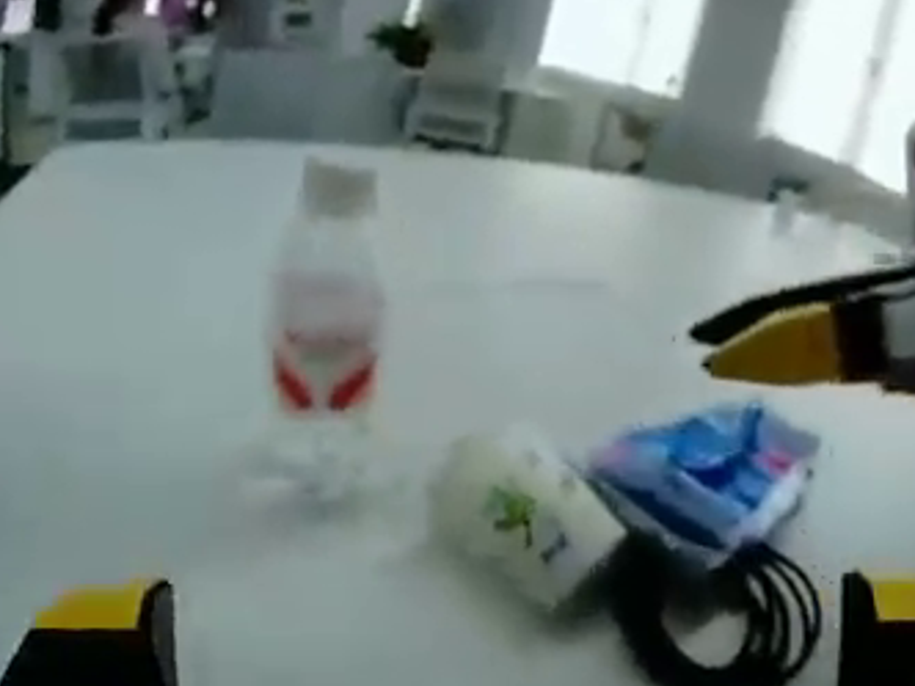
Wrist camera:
**If the photo is rotated 180 degrees, on which side of the bottle at column 326, row 326 does the blue packet at column 704, row 483 appear, right or left? Answer in JSON.**
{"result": "left"}

**Name the side of the bottle at column 326, row 326 where the blue packet at column 704, row 483 isn't, left or right. Answer in JSON.**
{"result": "left"}

